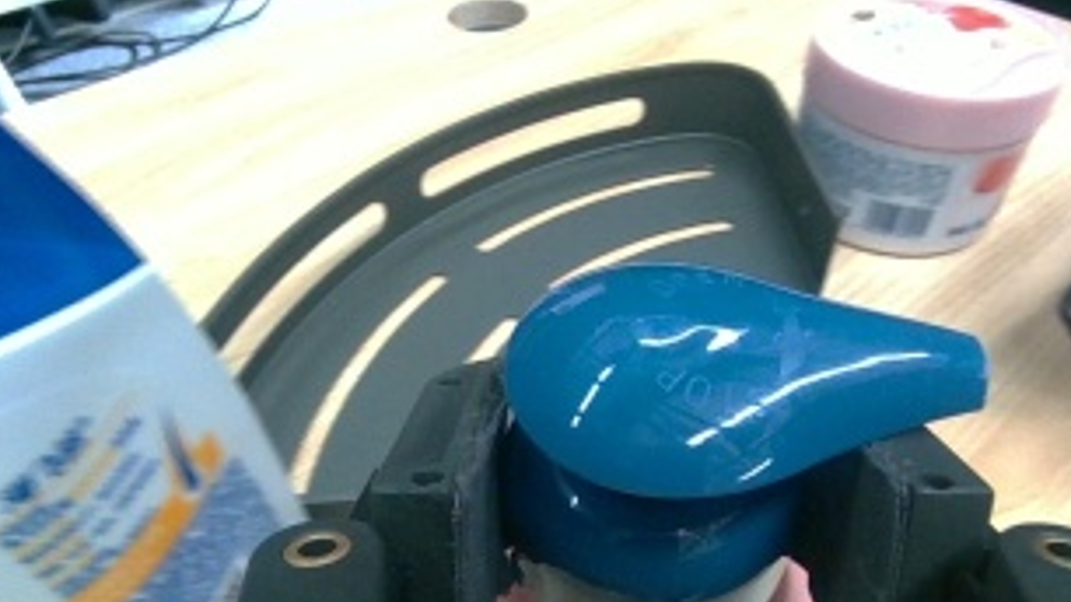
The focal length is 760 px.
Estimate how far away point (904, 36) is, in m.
0.293
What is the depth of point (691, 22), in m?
0.463
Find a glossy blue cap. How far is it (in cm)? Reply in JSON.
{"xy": [698, 379], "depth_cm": 7.9}
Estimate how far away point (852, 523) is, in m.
0.084
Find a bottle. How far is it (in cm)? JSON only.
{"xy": [64, 495], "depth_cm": 10.5}
